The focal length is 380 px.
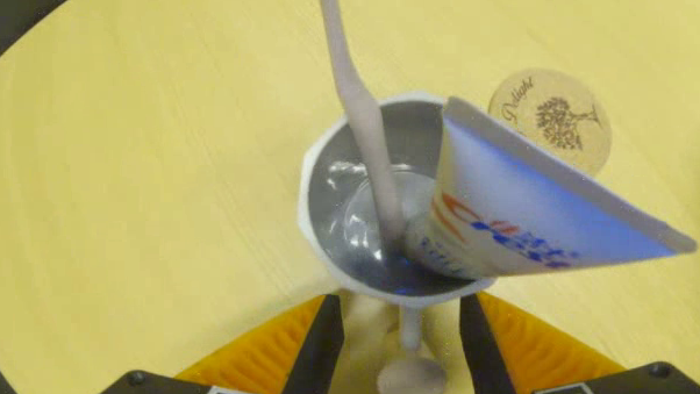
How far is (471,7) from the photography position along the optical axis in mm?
270

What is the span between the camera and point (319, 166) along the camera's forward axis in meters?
0.141

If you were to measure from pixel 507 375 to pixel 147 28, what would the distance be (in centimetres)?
40.9

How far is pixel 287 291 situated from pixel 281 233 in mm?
44

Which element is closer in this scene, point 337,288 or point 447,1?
point 337,288

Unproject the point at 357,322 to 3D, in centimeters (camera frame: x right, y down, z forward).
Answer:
(0.3, 9.2, 22.7)

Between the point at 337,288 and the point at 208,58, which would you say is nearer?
the point at 337,288

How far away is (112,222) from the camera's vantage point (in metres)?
0.258

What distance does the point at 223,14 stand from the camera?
0.959ft

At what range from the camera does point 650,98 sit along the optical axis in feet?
0.772

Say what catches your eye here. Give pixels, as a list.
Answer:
- stemmed white cup (387, 207)

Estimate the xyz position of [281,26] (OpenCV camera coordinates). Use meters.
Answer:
(-0.062, -0.162, 0.282)

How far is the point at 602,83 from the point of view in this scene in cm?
24.3

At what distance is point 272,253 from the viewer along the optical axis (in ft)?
0.795

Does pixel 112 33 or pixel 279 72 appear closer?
pixel 279 72

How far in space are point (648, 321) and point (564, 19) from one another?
12.04 inches

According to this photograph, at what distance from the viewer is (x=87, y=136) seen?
0.912 ft

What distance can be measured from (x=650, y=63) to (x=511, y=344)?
325 millimetres
